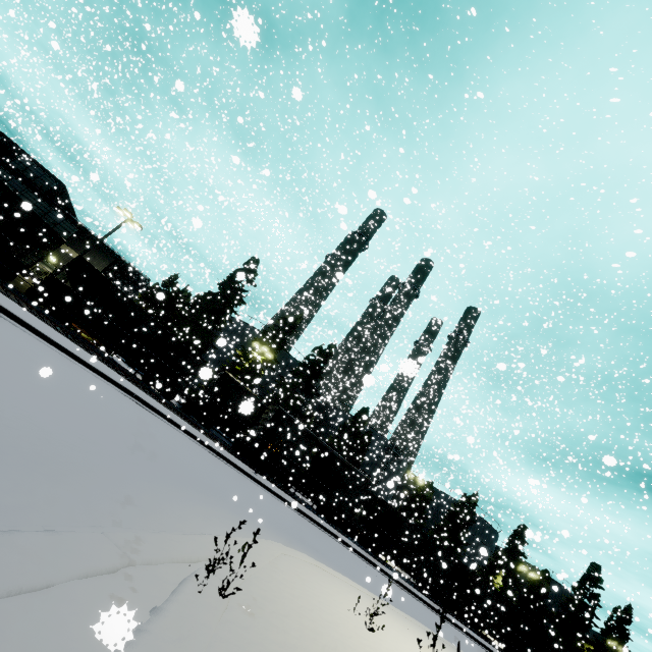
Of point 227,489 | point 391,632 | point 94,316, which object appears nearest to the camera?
point 391,632

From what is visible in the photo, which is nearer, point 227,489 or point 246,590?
point 246,590

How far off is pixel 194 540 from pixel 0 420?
246 centimetres

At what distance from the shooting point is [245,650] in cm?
210

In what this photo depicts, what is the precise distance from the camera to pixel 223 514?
6570mm

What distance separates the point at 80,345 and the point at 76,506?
19486 millimetres

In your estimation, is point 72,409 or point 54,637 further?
point 72,409

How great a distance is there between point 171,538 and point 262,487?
17492mm

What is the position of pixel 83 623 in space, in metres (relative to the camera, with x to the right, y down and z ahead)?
(-1.07, 1.31, 1.43)

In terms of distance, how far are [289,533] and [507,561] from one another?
217 feet

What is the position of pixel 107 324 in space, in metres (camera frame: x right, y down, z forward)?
(-15.82, -0.11, 23.59)

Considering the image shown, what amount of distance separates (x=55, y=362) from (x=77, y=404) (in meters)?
4.22

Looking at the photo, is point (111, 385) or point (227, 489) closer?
point (227, 489)

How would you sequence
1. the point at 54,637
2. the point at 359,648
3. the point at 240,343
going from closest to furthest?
1. the point at 54,637
2. the point at 359,648
3. the point at 240,343

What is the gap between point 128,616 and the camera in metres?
1.46

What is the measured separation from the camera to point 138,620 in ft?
5.49

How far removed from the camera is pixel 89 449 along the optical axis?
14.9 ft

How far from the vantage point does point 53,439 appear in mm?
3994

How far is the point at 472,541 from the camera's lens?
51.4 m

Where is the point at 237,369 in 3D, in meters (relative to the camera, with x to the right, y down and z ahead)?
(-9.66, 4.74, 35.72)

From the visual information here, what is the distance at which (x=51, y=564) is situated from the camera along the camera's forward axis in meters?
1.57

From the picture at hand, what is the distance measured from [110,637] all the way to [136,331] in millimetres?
26975

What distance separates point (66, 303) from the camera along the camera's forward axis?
22.0 m
